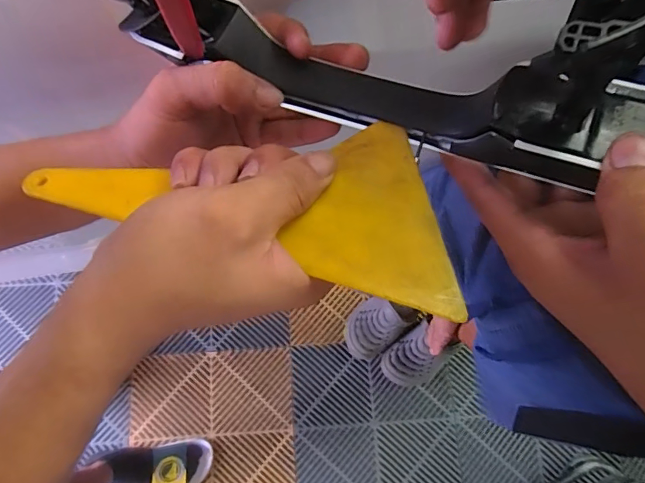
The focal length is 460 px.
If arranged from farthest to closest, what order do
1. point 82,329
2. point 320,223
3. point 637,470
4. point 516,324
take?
point 637,470
point 516,324
point 320,223
point 82,329

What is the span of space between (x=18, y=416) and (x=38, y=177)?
12.4 cm

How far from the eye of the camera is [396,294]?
0.187 metres

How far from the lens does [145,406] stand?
1.101m

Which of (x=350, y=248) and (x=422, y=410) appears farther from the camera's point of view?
(x=422, y=410)

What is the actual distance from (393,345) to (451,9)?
990 millimetres

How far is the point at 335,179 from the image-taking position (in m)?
0.218

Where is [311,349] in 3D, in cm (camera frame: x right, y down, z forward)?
(-2.9, 27.2, 115.3)

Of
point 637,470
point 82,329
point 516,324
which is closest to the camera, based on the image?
point 82,329

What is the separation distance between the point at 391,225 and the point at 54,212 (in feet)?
0.706

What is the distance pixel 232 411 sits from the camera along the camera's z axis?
3.659ft

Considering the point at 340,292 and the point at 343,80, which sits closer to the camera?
the point at 343,80

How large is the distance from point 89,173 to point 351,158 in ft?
0.450

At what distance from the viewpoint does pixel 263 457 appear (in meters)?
1.090

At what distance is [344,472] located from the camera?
1110mm

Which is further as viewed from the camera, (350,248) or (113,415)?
(113,415)

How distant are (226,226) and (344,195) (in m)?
0.066

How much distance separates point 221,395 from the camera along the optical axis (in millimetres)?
1122

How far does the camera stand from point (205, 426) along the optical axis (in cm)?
109.9

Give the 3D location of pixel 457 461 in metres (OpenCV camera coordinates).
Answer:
(0.326, 0.530, 1.100)

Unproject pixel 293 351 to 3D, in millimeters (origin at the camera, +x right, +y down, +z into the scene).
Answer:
(-73, 277, 1150)

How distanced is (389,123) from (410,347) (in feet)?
3.071

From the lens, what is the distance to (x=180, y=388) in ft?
3.663
